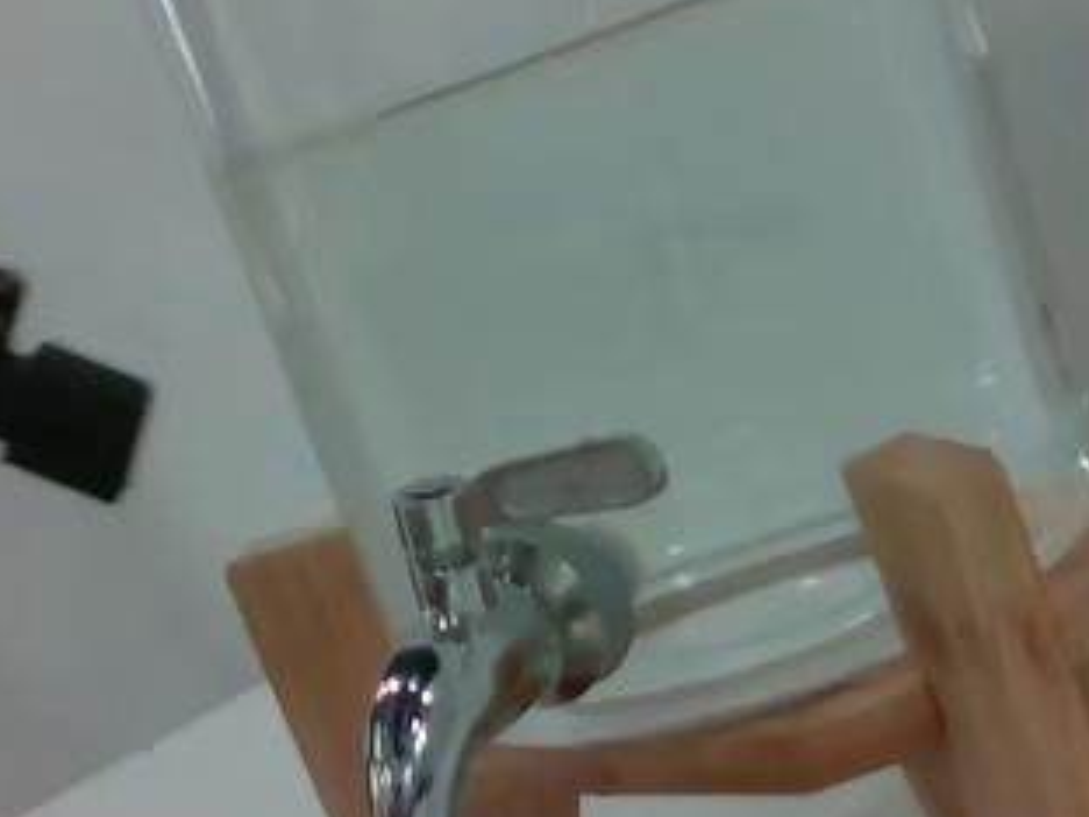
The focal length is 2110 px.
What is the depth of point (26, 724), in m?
1.083
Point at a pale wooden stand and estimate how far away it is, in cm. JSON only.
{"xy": [993, 714], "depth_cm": 34.9}
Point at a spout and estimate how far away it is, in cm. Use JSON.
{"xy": [455, 689], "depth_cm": 35.1}
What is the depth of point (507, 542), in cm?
36.6
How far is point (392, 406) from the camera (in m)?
0.396
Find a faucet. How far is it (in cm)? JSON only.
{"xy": [518, 591], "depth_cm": 36.3}
